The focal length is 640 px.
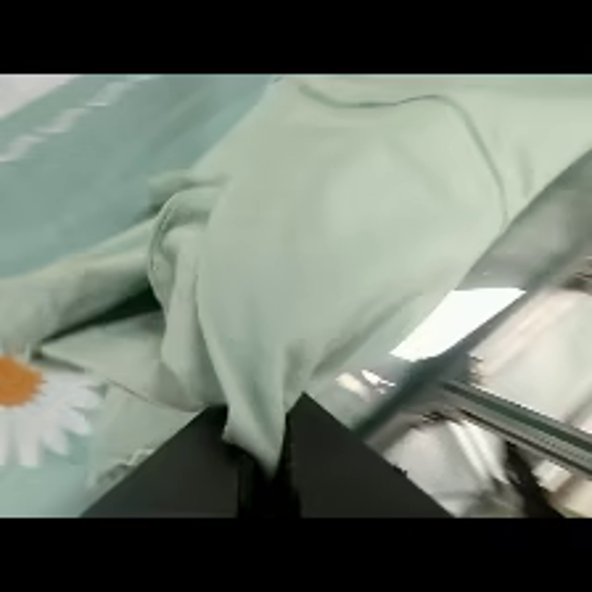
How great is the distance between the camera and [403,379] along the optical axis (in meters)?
0.510

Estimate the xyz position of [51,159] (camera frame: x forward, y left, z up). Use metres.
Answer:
(0.401, 0.142, 0.093)

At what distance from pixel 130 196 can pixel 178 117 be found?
0.206 ft

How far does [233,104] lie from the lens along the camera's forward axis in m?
0.438

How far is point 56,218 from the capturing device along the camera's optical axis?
1.330ft

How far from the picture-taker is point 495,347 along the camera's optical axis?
1.759 feet

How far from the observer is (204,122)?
0.434 m

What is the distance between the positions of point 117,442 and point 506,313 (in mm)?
336

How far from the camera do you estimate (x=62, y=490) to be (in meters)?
0.422

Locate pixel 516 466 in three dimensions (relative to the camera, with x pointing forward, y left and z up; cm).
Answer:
(55.6, -21.1, -14.0)

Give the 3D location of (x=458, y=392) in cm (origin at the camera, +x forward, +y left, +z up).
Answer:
(50.3, -14.5, -6.8)

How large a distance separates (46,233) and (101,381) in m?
0.103

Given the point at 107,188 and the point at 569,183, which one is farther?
the point at 569,183

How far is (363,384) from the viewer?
49.8 centimetres

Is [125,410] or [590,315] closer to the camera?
[125,410]

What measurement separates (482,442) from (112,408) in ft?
1.015

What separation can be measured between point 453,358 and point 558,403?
0.454ft

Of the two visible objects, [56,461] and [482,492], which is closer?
[56,461]

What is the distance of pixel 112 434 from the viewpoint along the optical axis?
0.431m

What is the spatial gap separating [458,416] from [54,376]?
313 mm

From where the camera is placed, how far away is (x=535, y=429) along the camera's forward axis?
1.520 ft
